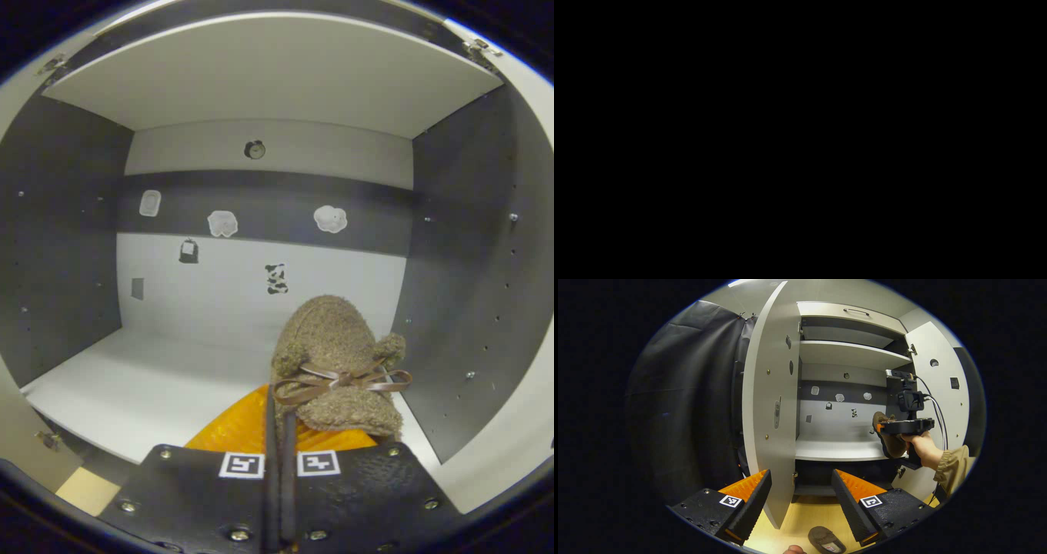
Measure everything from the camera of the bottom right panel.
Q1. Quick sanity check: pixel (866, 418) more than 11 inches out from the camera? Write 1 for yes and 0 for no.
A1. 1

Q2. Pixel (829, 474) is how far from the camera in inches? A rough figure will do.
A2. 21 inches

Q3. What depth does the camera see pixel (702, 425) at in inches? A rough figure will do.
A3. 17 inches

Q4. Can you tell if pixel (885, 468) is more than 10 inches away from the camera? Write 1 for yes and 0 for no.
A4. 1

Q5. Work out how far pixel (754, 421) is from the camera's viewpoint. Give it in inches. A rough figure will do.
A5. 5 inches

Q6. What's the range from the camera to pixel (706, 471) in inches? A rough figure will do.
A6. 17 inches

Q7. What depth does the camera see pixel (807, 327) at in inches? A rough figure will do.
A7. 16 inches

